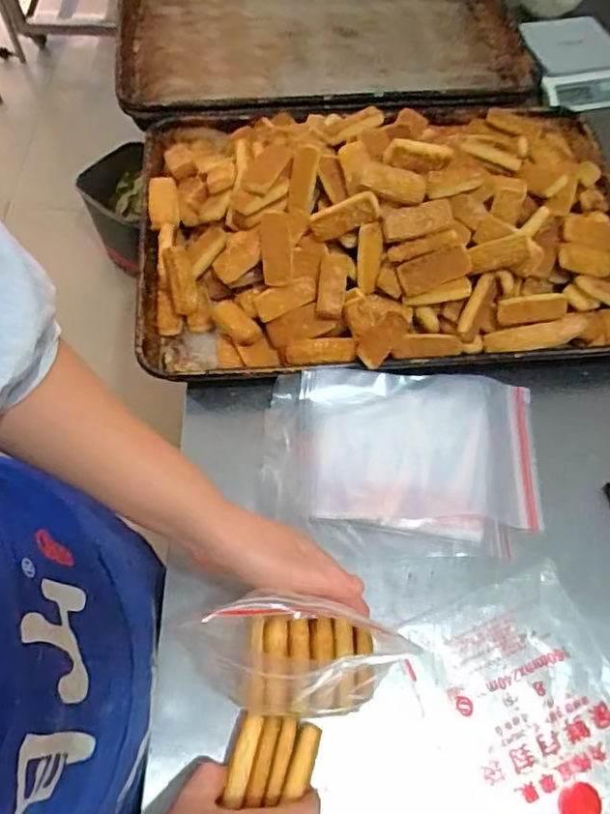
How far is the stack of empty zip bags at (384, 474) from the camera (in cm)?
58.6
